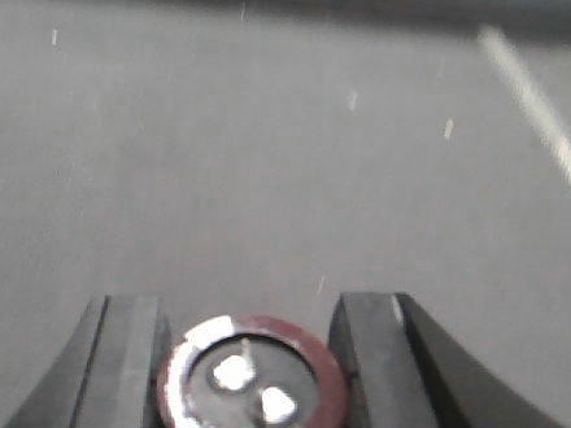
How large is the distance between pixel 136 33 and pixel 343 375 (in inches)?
24.22

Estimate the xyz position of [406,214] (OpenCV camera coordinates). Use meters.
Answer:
(0.099, 0.000, 0.534)

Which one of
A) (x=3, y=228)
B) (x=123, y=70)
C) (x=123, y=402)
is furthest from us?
(x=123, y=70)

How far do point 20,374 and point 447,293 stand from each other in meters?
0.294

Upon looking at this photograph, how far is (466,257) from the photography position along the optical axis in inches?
20.15

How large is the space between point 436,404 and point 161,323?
1.67 inches

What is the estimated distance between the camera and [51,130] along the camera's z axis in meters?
0.524

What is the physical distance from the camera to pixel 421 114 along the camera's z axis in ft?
2.098

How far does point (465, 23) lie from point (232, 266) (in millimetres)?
479

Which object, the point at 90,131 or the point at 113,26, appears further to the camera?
the point at 113,26

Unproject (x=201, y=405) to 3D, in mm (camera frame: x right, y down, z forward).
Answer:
(-11, 26, 89)

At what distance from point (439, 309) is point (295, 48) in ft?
1.118

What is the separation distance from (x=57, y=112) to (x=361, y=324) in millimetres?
497

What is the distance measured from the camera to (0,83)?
55.4 cm

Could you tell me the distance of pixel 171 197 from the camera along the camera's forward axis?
0.498 meters

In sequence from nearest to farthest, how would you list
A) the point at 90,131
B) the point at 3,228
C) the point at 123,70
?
the point at 3,228, the point at 90,131, the point at 123,70

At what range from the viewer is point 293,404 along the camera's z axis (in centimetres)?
9.2

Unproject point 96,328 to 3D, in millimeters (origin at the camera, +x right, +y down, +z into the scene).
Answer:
(-29, 18, 99)

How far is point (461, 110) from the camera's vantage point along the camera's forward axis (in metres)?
0.655

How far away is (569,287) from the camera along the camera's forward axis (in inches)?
20.06

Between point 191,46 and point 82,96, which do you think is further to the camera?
point 191,46

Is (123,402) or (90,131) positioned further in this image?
(90,131)

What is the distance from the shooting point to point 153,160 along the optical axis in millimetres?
524
